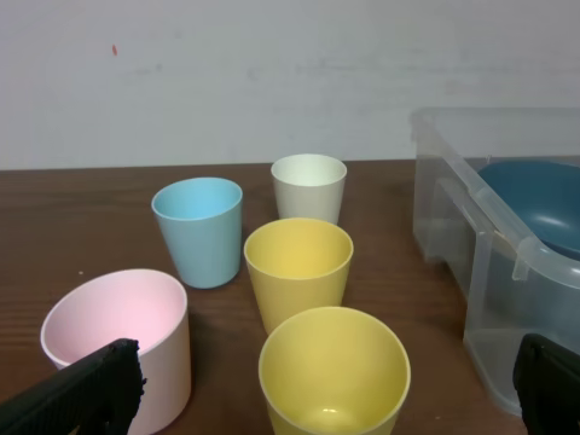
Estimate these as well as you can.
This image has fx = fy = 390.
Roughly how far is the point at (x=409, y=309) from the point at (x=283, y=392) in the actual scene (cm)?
15.6cm.

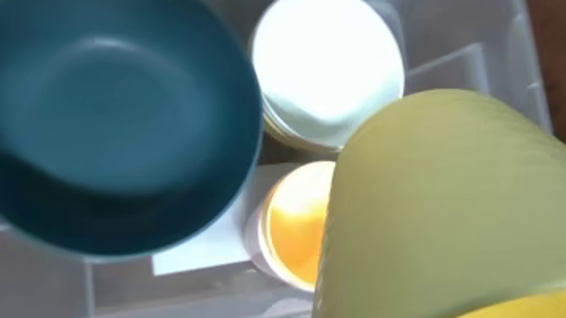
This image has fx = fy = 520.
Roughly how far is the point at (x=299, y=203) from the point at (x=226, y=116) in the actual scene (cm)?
8.4cm.

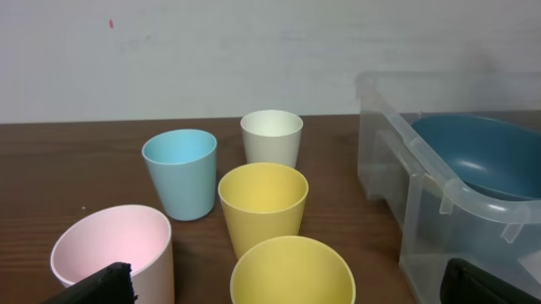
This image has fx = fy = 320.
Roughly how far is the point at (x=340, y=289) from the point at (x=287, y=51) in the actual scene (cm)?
44.7cm.

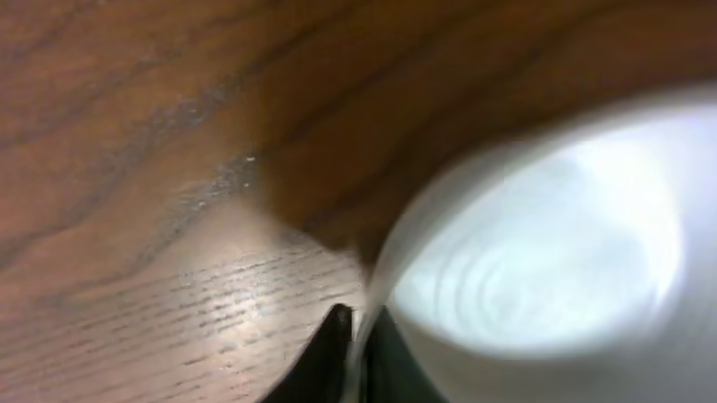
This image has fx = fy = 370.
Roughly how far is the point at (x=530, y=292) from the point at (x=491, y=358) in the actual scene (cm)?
2.9cm.

